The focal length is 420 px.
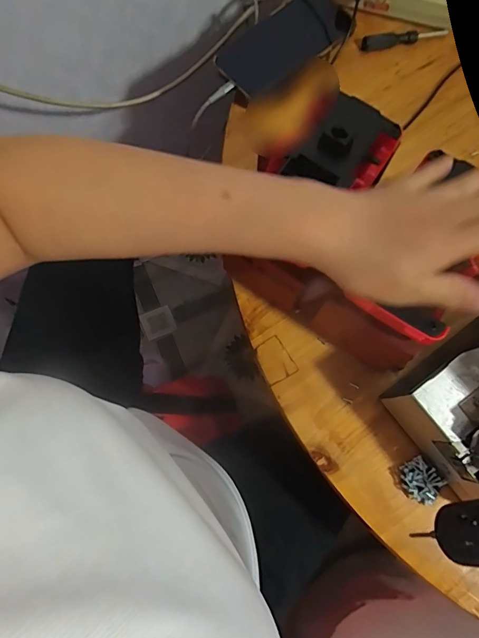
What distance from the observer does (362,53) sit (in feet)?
1.601

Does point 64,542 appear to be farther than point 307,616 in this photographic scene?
No

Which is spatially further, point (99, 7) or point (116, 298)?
point (116, 298)

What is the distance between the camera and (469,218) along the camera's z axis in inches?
10.84

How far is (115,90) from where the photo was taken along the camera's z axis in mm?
665

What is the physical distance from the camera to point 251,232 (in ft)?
0.793

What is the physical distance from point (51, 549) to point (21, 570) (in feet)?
0.044

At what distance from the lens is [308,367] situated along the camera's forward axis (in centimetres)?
40.4

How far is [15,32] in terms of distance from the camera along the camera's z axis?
0.513 metres

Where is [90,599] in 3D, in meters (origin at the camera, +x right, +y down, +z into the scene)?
(-0.058, 0.109, 0.161)

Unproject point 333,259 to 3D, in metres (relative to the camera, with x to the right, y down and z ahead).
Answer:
(0.054, -0.035, 0.240)

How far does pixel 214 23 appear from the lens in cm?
62.5

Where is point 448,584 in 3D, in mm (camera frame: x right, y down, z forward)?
(182, 232, 362)

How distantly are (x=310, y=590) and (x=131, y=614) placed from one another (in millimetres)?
960

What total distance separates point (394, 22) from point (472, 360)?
431mm

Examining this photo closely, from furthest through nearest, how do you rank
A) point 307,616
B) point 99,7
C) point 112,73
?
point 307,616 → point 112,73 → point 99,7

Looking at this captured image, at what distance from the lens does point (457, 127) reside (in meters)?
0.465

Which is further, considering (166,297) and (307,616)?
(166,297)

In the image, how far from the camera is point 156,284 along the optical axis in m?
1.214

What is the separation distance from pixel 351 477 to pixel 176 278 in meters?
0.919

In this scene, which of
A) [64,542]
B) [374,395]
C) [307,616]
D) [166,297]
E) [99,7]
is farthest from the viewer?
[166,297]

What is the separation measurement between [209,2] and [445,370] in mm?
594

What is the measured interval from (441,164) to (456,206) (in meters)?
0.045
